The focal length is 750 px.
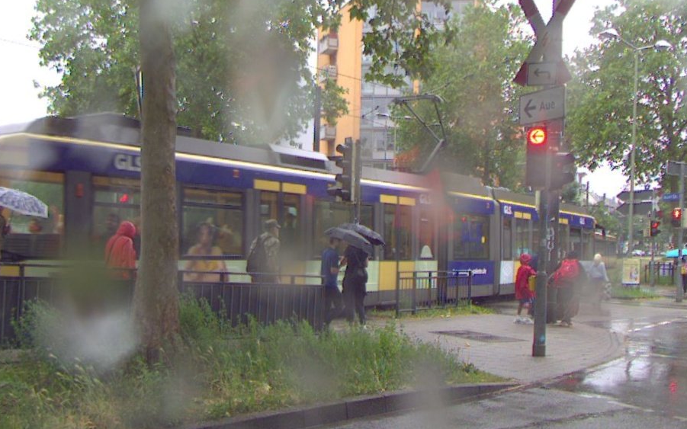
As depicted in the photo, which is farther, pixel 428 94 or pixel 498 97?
pixel 428 94

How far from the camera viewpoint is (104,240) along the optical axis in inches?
392

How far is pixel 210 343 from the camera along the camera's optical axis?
7196 mm

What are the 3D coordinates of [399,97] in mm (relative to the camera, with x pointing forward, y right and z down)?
(57318, 3973, -8365)

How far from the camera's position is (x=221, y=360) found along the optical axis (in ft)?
22.7

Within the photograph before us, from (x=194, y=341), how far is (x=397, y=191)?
38.0 feet

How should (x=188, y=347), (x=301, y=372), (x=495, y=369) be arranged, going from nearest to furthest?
(x=188, y=347)
(x=301, y=372)
(x=495, y=369)

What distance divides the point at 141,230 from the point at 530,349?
6.34m

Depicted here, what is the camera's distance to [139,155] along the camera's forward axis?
6924 millimetres

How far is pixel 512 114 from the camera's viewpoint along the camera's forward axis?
11.2m

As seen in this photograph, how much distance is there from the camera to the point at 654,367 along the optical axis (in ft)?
124

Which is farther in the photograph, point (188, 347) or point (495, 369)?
point (495, 369)

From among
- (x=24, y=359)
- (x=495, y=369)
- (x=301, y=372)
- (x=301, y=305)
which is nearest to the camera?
(x=24, y=359)

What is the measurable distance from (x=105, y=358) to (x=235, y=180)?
291 inches

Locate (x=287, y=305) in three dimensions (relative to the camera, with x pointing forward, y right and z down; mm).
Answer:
(9434, -727, 1116)

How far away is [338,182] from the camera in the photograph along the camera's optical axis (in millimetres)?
12792

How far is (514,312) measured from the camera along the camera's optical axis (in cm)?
1622

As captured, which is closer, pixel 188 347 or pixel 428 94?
pixel 188 347

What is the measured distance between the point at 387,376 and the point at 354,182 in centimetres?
693

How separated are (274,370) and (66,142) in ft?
17.6

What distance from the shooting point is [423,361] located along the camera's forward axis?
878 centimetres

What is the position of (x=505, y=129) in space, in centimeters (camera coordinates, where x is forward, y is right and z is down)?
(1127, 231, -117)

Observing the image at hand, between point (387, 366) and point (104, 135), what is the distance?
6061 millimetres
